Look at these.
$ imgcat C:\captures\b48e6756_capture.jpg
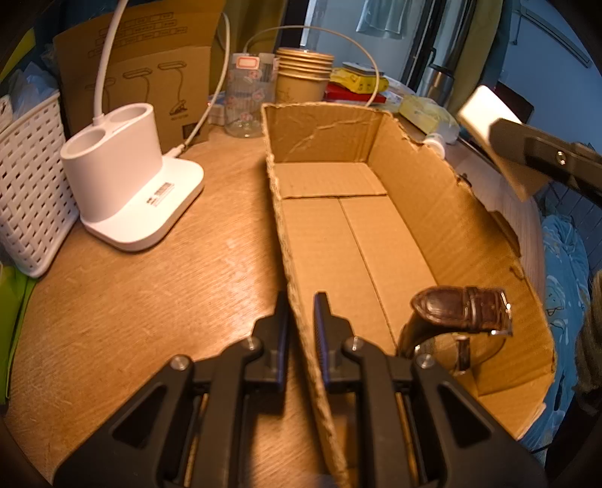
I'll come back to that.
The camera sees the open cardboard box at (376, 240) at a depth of 0.173 metres.
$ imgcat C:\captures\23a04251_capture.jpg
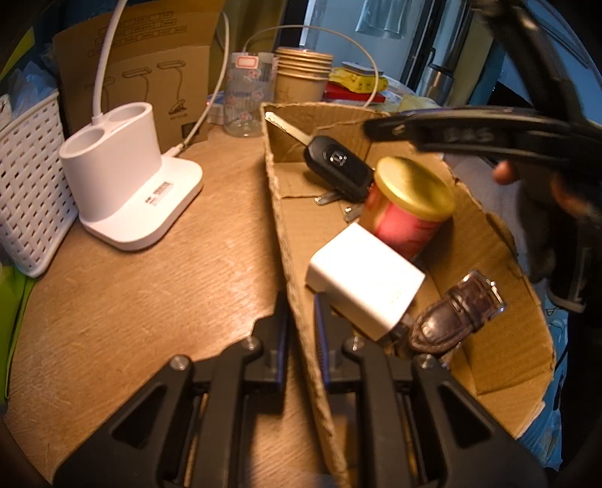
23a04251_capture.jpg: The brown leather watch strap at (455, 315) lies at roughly 0.070 metres from the camera.
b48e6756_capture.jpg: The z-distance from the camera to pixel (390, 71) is 1.410 metres.
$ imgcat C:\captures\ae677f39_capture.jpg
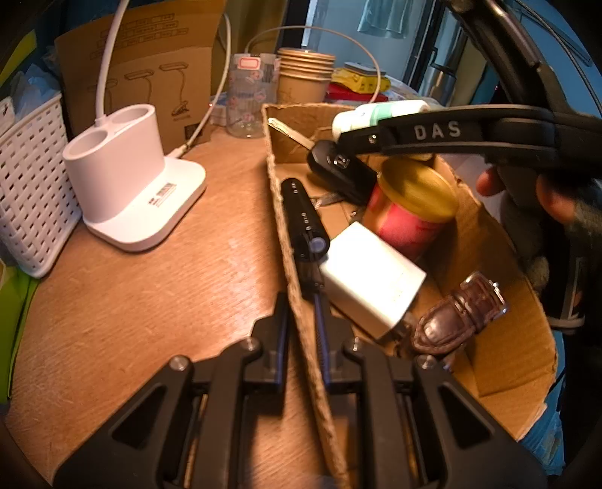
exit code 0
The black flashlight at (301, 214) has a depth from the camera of 0.130 metres.
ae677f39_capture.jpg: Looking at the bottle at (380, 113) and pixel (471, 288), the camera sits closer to pixel (471, 288).
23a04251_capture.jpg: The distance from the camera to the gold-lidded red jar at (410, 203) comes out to 0.110 metres.
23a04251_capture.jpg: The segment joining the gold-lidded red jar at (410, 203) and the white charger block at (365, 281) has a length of 0.048 metres.
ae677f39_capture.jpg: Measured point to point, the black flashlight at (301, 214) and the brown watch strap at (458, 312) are 0.095 metres apart.
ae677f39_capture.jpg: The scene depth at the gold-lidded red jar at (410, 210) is 0.113 metres.
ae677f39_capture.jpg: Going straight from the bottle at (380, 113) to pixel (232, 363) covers 0.164 metres.
